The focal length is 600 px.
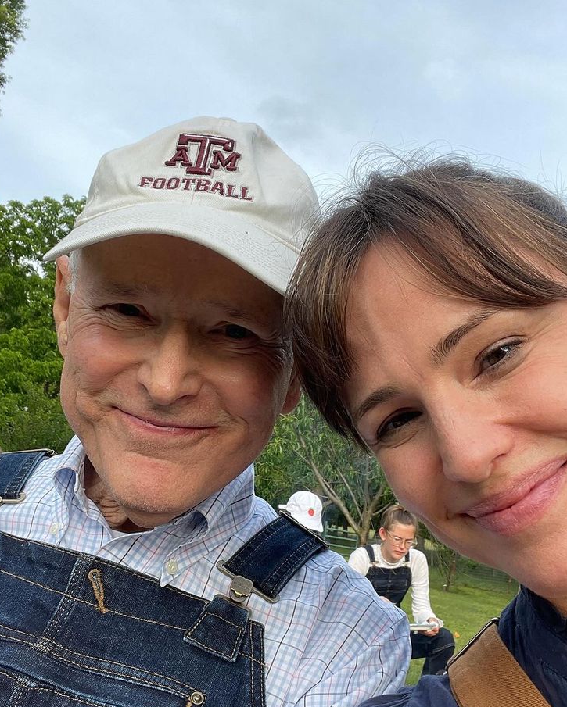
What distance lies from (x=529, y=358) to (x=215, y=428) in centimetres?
73

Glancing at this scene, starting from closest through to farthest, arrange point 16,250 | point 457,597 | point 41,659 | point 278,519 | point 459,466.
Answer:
point 459,466 < point 41,659 < point 278,519 < point 16,250 < point 457,597

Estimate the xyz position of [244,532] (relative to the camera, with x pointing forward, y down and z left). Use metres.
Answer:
(1.62, 0.49, 0.11)

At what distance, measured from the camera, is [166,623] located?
139 centimetres

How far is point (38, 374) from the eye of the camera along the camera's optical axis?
13470 mm

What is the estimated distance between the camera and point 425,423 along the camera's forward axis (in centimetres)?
125

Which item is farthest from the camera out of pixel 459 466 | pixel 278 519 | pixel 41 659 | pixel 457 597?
pixel 457 597

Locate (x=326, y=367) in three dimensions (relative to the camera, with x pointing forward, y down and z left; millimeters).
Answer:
(1417, 33, -101)

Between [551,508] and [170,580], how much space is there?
0.89m

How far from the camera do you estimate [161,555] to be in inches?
59.7

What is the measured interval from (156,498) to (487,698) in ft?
2.67

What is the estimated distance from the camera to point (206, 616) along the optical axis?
1.38 metres

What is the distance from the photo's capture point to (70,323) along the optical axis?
5.17 ft

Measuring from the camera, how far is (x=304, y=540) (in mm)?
1591

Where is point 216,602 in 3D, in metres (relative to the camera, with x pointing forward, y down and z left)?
(1.39, 0.58, 0.16)

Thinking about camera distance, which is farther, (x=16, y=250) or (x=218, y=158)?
(x=16, y=250)

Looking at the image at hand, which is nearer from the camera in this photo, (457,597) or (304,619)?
(304,619)

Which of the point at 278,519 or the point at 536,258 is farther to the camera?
the point at 278,519

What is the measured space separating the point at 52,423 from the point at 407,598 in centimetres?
1048

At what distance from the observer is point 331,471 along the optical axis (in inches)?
771

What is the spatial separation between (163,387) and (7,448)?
1478 centimetres

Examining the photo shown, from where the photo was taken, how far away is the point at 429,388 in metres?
1.16

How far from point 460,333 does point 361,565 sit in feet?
19.8
